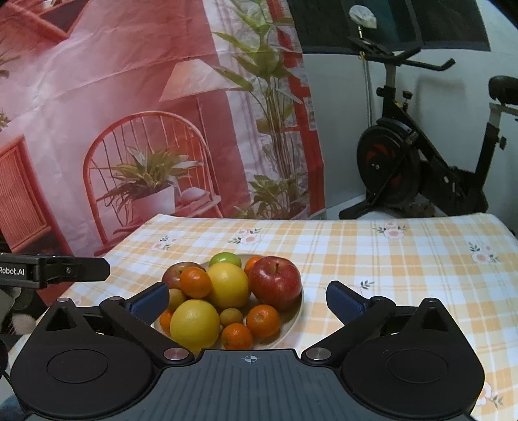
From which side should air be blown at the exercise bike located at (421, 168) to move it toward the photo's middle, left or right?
Right.
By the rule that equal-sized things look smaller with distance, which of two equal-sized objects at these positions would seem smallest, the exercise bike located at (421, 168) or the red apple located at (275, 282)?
The exercise bike.
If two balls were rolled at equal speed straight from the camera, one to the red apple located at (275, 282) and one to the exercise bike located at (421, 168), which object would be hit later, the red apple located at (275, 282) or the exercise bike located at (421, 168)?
The exercise bike.
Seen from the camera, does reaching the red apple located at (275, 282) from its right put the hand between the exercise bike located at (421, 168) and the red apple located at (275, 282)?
Yes.
